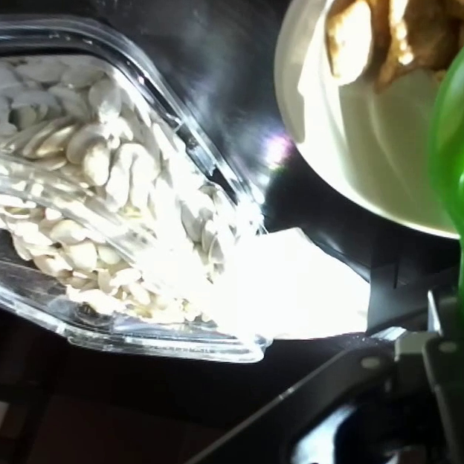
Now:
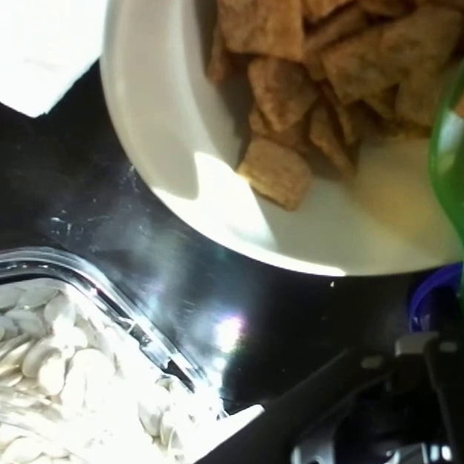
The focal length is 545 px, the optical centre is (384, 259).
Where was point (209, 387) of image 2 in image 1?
[252, 202]
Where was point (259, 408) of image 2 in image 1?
[298, 231]
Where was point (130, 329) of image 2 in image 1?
[177, 129]
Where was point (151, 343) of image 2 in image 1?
[197, 146]
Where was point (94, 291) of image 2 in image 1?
[142, 80]
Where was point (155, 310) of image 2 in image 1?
[204, 112]
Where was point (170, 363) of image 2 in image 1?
[215, 172]
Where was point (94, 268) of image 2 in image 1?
[142, 53]
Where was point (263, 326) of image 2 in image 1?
hidden
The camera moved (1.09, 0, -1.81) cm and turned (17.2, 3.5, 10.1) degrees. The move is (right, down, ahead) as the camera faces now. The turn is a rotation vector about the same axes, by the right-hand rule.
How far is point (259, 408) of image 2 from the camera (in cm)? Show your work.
Same point in image 1: (298, 231)
Lens distortion: small
Corrected for the turn = (298, 231) rotated by (-17.2, -3.5, -10.1) degrees = (271, 417)
Disparity in x = 271 - 259 = 12 px
Pixels from centre = 271 - 384 = -113 px
Depth = (focal length * move right - pixels from centre * move ahead) / disparity = (545 * 1.09 - (-113) * (-1.81)) / 12 = (594.05 - 204.53) / 12 = 389.52 / 12 = 32.5 cm
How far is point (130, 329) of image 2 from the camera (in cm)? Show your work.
Same point in image 1: (177, 129)
Lens distortion: small
Corrected for the turn = (177, 129) rotated by (-17.2, -3.5, -10.1) degrees = (136, 335)
Disparity in x = 136 - 130 = 6 px, too small to triangulate
Depth: about 25.2 cm
